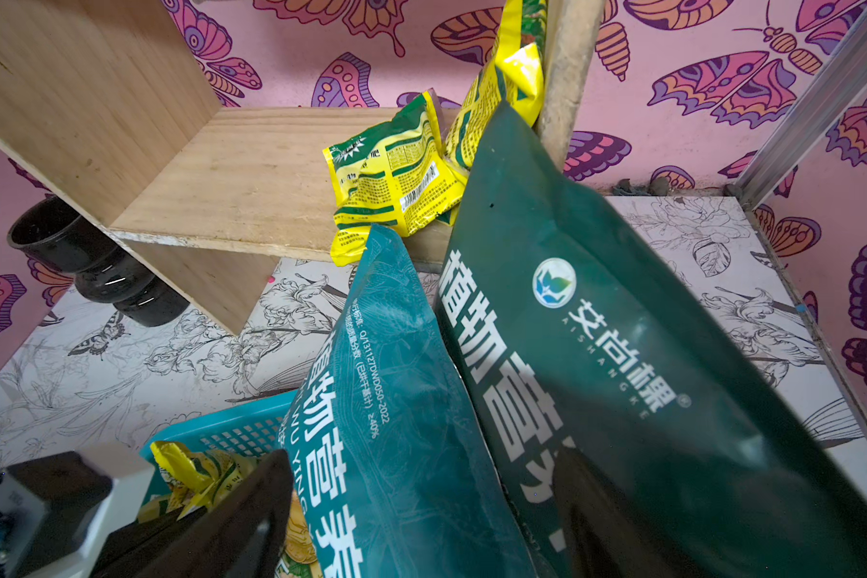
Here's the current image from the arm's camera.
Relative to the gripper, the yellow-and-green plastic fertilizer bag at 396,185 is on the left.
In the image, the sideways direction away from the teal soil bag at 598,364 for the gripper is left.
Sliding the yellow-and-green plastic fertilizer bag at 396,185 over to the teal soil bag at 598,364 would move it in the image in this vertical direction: down.
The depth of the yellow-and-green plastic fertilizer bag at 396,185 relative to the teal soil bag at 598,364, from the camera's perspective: farther.
